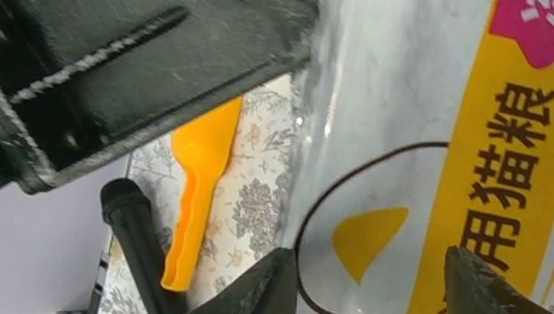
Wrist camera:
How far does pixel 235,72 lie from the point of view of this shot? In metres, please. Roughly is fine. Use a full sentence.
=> In camera coordinates, pixel 235,72 has a depth of 0.16 m.
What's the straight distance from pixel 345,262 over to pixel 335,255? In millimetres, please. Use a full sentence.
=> The straight-line distance between pixel 345,262 and pixel 335,255 is 4 mm.
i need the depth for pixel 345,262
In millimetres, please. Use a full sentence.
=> In this image, the depth of pixel 345,262 is roughly 160 mm.
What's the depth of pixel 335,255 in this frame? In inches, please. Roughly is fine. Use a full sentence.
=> The estimated depth of pixel 335,255 from the camera is 6 in.
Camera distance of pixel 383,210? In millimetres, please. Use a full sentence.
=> The estimated depth of pixel 383,210 from the camera is 158 mm.
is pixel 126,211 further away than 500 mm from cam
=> Yes
